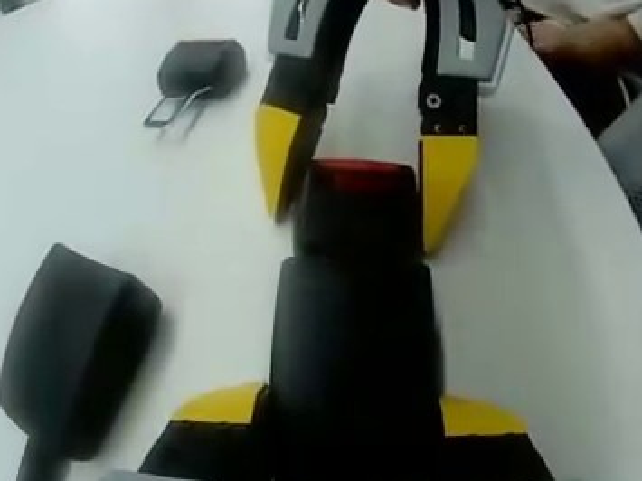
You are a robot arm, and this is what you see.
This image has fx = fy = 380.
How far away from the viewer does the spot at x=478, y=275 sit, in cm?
15.5 cm
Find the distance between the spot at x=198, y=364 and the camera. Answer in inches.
5.3 in
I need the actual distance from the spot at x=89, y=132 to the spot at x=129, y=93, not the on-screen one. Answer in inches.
1.8 in
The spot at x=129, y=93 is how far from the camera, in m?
0.242 m
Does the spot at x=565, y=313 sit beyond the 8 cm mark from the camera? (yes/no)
Yes
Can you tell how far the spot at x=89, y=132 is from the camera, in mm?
218 mm
